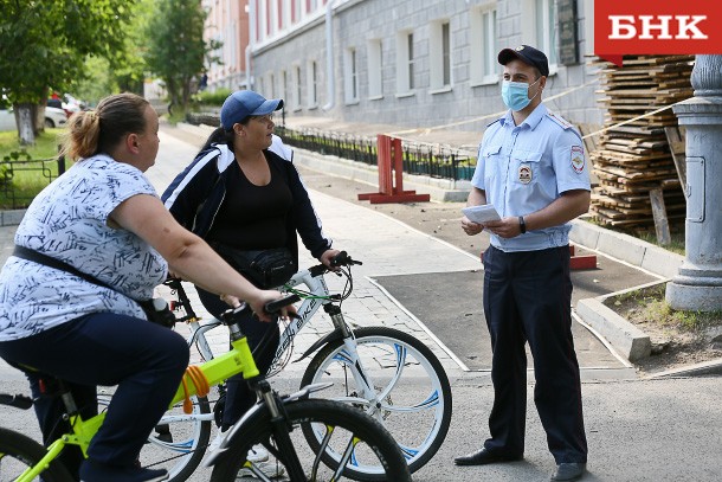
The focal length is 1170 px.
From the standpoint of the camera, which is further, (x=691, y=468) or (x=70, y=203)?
(x=691, y=468)

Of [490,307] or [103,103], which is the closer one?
[103,103]

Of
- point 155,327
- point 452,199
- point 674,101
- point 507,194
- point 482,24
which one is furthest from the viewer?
point 482,24

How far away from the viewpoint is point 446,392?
5.65 m

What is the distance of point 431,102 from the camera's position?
90.2 ft

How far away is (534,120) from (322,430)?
2001 millimetres

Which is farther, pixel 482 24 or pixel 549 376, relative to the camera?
pixel 482 24

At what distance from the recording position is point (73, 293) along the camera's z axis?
13.0ft

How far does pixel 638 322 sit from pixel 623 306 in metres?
0.52

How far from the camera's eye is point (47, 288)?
13.0 feet

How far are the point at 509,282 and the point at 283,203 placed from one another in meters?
1.15

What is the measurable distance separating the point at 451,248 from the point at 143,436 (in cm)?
916

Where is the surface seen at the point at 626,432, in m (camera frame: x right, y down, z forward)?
(1.46, 1.05, 6.41)

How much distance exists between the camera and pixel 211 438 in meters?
6.40

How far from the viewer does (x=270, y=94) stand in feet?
172

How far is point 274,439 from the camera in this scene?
409 cm

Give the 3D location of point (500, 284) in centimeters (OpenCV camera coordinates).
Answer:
(67, 21, 566)

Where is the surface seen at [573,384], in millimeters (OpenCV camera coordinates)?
(1014, 683, 5582)

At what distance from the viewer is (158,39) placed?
5694 cm

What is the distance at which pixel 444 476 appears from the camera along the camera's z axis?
5695 mm

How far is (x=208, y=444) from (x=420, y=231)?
9.04 metres

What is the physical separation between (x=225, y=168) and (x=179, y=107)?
53.5 m

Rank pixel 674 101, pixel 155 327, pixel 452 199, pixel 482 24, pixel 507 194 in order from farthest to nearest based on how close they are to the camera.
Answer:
pixel 482 24 → pixel 452 199 → pixel 674 101 → pixel 507 194 → pixel 155 327
